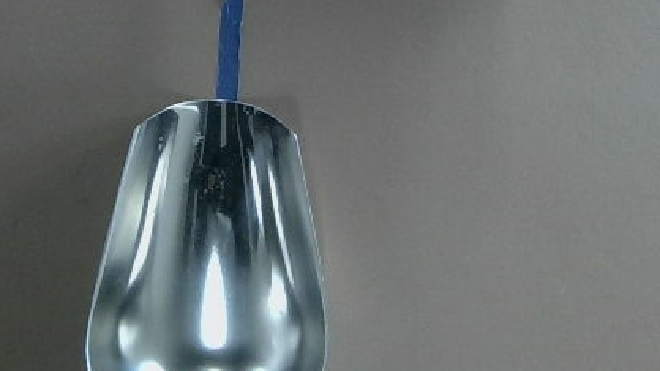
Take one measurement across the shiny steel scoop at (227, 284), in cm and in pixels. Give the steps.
True span ≈ 9.5 cm
Edges: (97, 284), (321, 284)
Span in pixels = 321 - 97 = 224 px
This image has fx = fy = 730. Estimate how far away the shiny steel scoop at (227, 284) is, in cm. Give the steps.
Distance from the camera = focal length · true span / span in pixels = 730 · 9.5 / 224 = 31.0 cm
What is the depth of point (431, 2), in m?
0.338
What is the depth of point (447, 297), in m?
0.339
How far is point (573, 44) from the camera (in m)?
0.341
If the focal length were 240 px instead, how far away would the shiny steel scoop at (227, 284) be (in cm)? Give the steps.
Distance from the camera = focal length · true span / span in pixels = 240 · 9.5 / 224 = 10.2 cm
